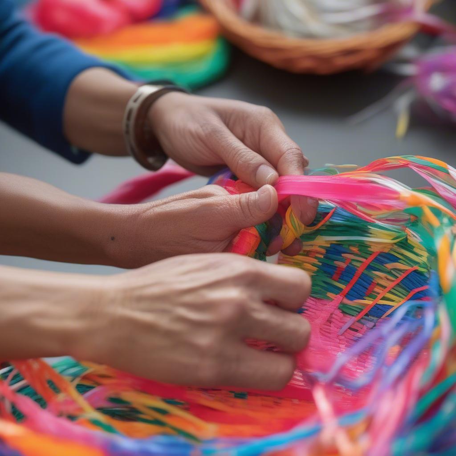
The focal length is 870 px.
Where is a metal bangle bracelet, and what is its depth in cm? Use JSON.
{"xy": [140, 128], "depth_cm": 63.9}
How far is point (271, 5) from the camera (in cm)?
87.0
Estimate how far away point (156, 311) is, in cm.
42.6
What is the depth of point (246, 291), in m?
0.430
